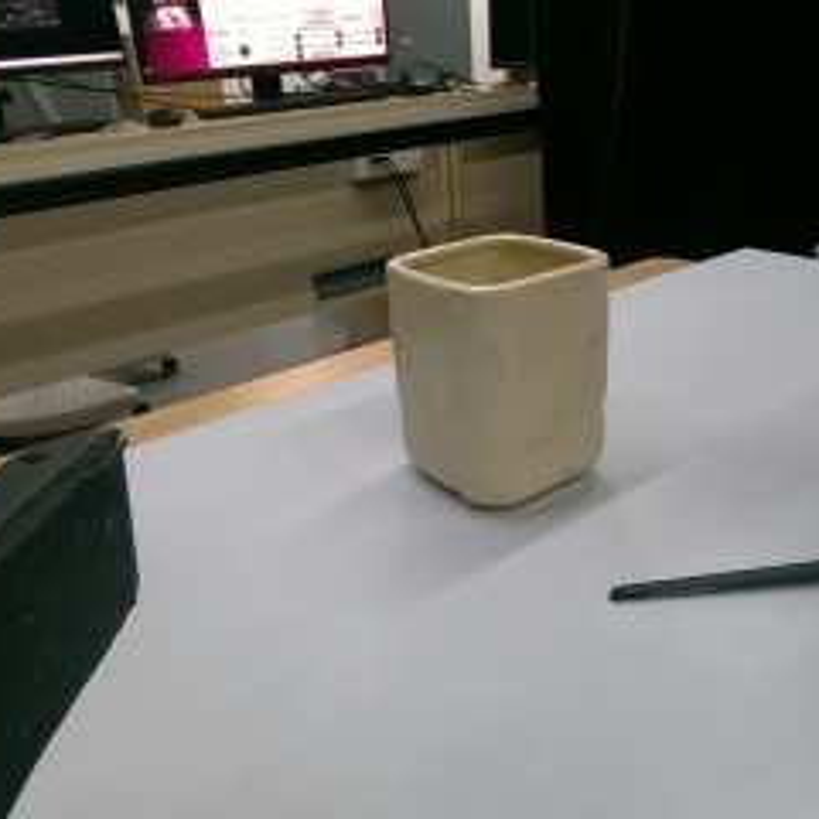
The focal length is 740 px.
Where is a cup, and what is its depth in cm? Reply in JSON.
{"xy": [503, 366], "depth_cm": 30.6}
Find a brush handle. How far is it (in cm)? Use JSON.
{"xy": [721, 581], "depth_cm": 28.1}
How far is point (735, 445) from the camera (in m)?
0.379
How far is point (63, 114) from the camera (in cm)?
191.1
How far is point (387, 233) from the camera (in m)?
1.682
